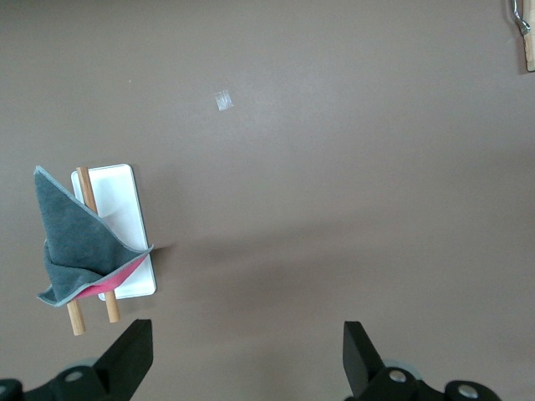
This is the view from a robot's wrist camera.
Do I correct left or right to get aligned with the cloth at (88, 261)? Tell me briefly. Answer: It's left for the cloth.
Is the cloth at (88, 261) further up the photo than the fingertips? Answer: Yes.
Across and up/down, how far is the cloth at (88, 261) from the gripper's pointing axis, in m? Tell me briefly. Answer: Shift 0.253 meters left and 0.046 meters down.
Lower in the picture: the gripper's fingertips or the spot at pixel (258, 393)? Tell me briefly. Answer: The spot at pixel (258, 393) is lower in the picture.
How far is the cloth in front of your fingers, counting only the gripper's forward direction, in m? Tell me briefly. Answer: Roughly 0.296 meters.
